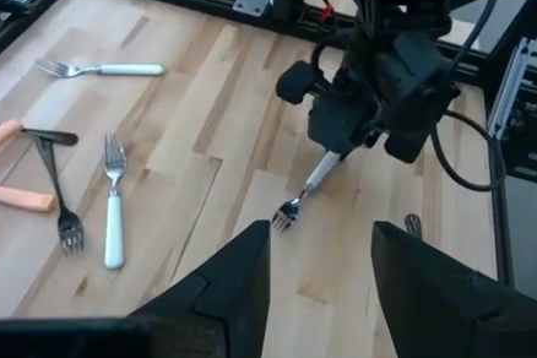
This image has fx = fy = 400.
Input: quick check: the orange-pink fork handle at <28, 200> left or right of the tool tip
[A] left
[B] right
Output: A
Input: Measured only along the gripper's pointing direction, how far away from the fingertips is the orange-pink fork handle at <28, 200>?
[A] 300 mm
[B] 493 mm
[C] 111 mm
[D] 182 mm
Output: A
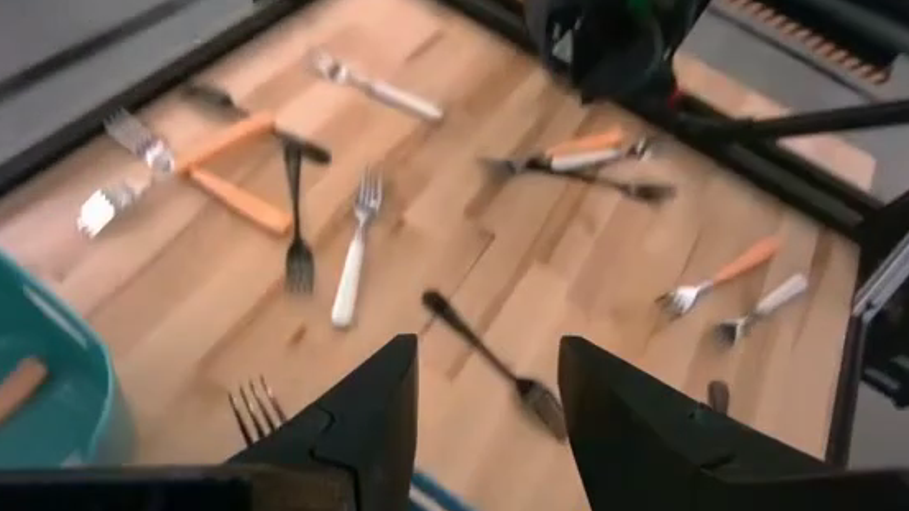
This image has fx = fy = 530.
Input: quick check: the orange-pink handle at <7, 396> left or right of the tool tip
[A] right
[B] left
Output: B
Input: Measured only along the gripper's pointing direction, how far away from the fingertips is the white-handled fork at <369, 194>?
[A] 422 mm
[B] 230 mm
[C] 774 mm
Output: A
